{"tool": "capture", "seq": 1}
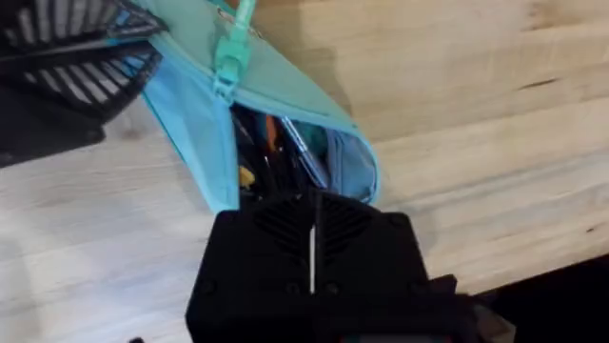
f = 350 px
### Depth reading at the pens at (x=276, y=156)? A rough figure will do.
0.29 meters

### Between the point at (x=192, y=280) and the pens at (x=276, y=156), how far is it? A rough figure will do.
0.19 meters

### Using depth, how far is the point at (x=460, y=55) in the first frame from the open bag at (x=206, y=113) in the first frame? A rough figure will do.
0.25 meters

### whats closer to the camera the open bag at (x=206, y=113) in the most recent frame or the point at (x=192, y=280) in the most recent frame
the open bag at (x=206, y=113) in the most recent frame

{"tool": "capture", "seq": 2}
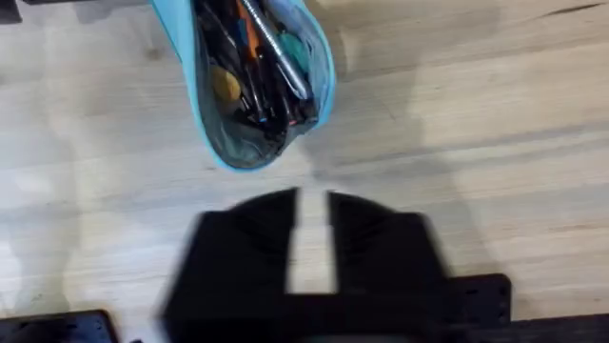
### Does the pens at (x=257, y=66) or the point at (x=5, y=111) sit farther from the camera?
the point at (x=5, y=111)

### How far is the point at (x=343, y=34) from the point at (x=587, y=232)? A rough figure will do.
0.34 meters

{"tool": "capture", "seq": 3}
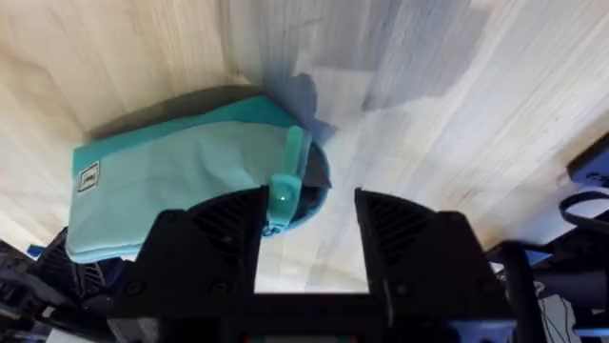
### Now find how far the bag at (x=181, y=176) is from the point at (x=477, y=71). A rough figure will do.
0.19 meters

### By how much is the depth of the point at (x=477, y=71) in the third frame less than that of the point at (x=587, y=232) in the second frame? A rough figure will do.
0.19 meters

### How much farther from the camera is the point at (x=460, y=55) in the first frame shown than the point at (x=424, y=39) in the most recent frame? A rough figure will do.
0.14 meters

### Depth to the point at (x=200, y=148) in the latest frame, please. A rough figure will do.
0.23 meters

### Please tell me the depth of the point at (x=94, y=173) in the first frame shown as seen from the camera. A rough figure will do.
0.29 meters

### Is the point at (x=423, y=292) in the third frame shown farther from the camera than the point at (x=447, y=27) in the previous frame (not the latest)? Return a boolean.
false

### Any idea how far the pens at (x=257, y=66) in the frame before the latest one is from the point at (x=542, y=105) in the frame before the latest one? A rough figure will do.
0.28 meters

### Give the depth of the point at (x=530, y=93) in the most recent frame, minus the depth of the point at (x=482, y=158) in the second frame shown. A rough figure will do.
-0.16 meters

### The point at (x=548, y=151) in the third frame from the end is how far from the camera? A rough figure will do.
0.43 meters

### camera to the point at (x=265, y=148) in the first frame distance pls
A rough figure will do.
0.28 meters

